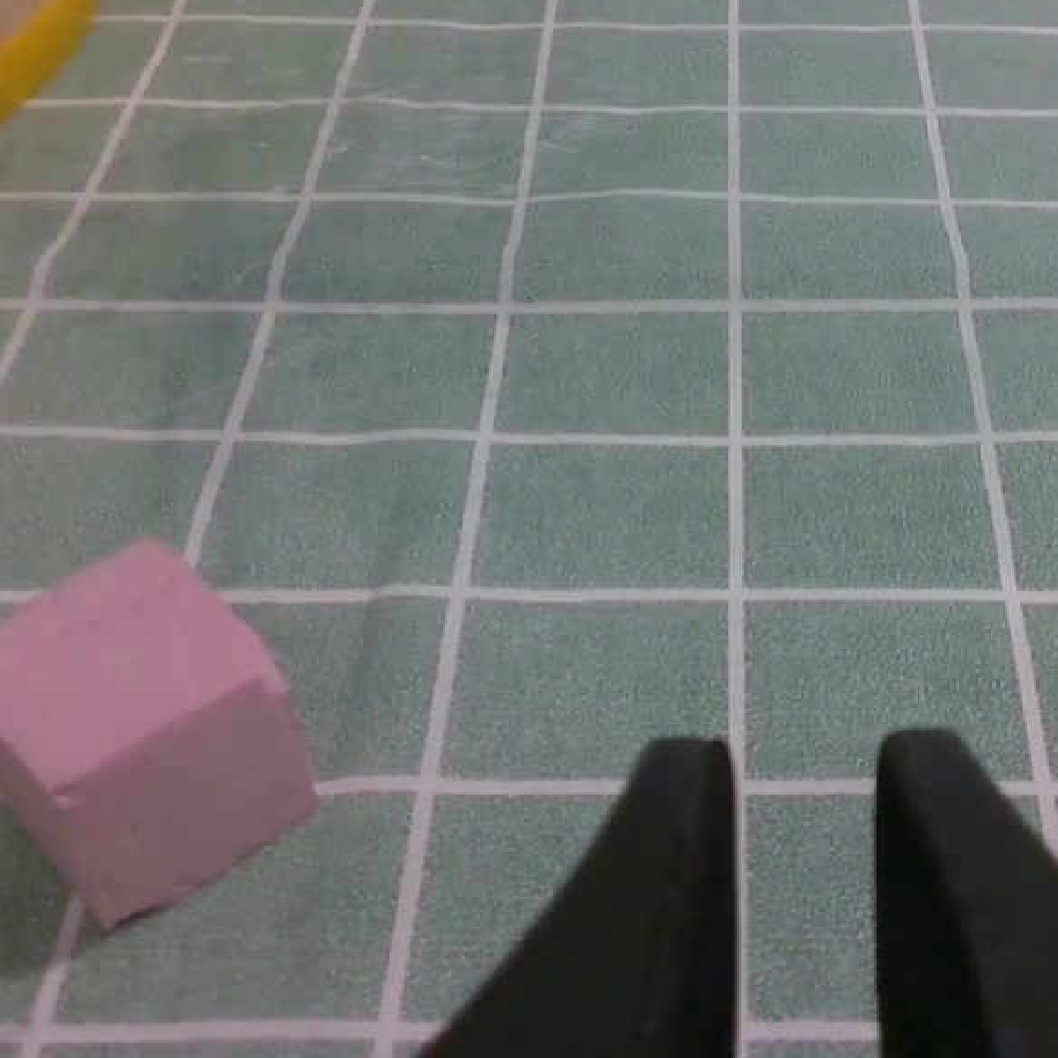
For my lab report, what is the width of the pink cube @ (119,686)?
about 1.5 in
